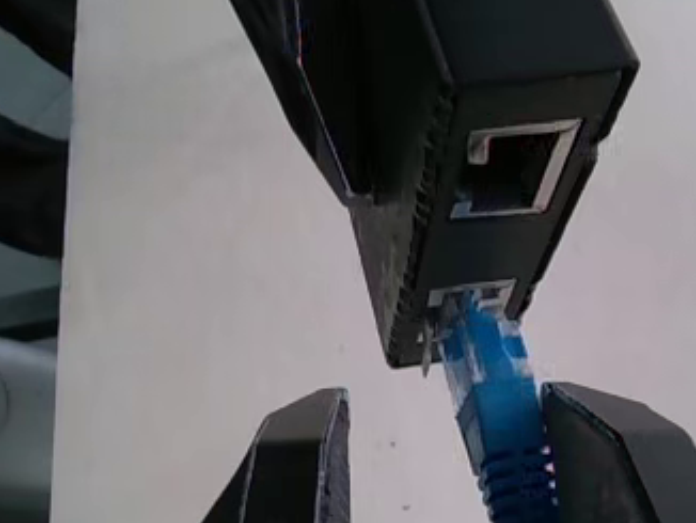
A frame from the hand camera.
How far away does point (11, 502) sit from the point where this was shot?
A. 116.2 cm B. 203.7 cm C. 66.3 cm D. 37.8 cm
D. 37.8 cm
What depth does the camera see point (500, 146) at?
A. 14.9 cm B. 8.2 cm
B. 8.2 cm
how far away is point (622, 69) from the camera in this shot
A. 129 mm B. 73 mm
B. 73 mm
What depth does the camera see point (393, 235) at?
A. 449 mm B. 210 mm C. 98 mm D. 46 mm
C. 98 mm
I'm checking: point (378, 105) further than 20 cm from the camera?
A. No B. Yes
A. No
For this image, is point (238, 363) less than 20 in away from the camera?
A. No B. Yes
B. Yes
